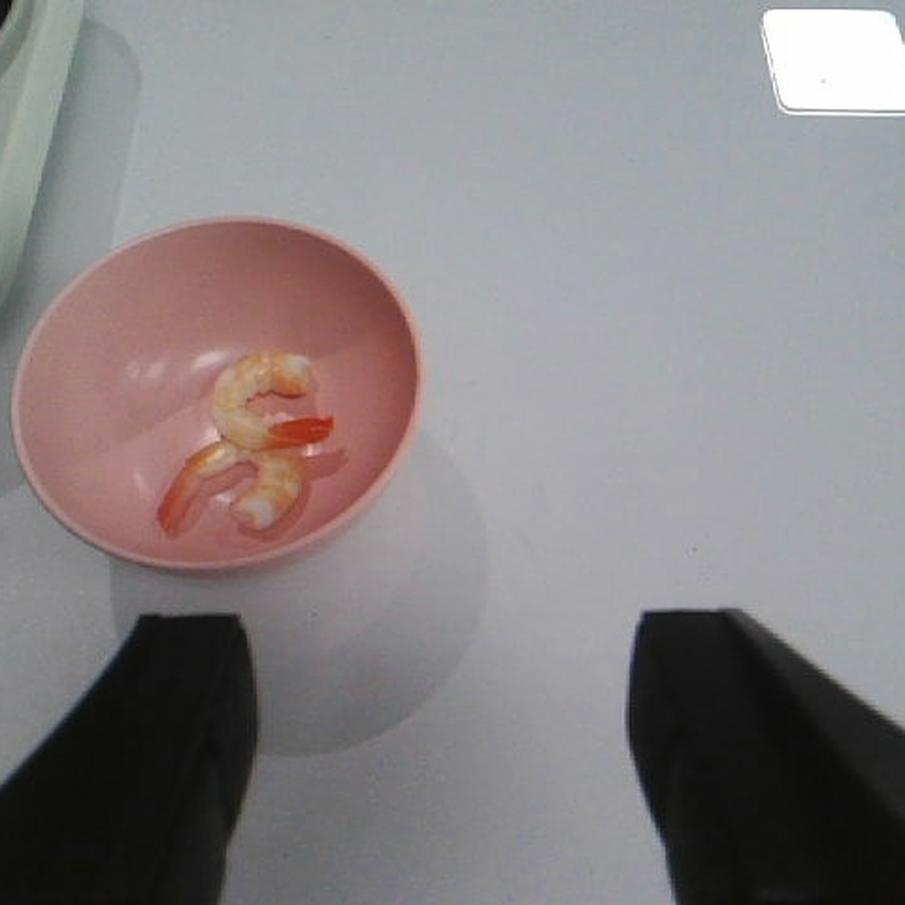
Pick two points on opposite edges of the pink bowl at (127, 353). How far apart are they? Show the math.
Physical size ~ 13.1 cm
Edges: (14, 394), (419, 394)
Apparent size = 419 - 14 = 405 px
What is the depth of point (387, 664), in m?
0.325
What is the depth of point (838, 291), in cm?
40.0
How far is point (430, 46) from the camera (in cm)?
47.0
